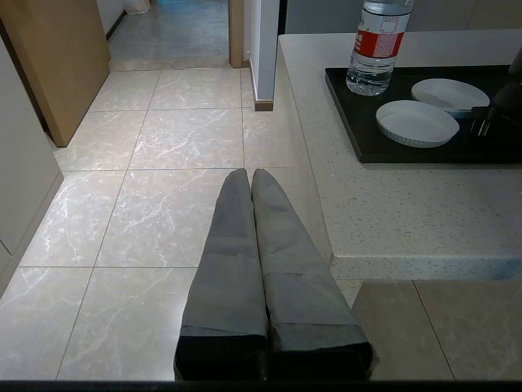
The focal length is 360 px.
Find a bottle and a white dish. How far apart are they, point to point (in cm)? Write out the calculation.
Bottle: at (381, 18), depth ≈ 48.2 cm
White dish: at (418, 126), depth ≈ 48.1 cm
Offset in the image plane ≈ 15.5 cm
Depth offset = 48.2 − 48.1 = 0.1 cm
Total distance = √(offset in the image plane² + depth offset²) = √(15.5² + 0.1²) = 15.5 cm
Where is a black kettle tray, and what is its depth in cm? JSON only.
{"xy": [512, 145], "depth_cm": 45.6}
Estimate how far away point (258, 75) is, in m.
2.168
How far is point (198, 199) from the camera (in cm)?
170.1
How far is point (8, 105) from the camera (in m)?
1.377
